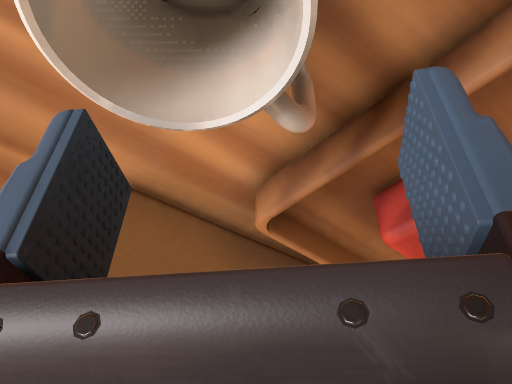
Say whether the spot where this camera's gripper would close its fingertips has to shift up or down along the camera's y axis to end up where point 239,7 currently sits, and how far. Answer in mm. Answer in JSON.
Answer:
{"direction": "up", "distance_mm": 70}

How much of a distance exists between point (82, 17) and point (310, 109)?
0.09 m

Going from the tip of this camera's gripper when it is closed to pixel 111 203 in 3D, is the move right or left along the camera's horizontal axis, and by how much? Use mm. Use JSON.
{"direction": "left", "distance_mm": 46}

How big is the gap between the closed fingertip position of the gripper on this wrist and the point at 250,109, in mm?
16

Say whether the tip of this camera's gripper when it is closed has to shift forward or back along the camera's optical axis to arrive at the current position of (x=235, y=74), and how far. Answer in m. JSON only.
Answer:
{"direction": "forward", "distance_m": 0.029}

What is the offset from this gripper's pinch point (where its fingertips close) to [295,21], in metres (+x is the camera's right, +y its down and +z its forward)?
(0.014, -0.037, 0.000)

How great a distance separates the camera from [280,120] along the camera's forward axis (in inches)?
6.21

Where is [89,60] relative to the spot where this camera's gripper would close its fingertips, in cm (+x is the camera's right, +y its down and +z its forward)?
(-5.6, -2.8, 1.1)

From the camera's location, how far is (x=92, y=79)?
0.14 meters

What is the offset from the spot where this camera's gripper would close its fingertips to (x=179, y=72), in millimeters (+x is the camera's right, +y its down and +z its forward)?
(-30, -31, 35)

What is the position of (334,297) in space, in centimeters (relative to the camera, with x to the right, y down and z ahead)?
(1.2, 1.7, 6.4)

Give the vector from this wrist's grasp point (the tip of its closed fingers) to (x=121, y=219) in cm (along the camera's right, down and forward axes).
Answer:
(-4.5, 2.7, 0.9)

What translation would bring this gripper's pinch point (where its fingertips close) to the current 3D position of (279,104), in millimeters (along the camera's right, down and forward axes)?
(10, -15, 22)

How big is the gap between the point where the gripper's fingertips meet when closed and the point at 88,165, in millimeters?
50

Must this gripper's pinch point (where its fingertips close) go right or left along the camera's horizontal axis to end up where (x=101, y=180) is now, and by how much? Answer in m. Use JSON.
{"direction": "left", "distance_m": 0.047}

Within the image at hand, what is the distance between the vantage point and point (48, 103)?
0.811 ft

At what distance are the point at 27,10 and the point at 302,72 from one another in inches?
4.44

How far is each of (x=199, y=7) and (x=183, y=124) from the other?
3.13 inches

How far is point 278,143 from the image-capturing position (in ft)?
0.88

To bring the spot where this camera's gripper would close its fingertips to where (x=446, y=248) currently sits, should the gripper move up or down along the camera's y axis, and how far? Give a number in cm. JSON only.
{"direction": "down", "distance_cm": 3.1}
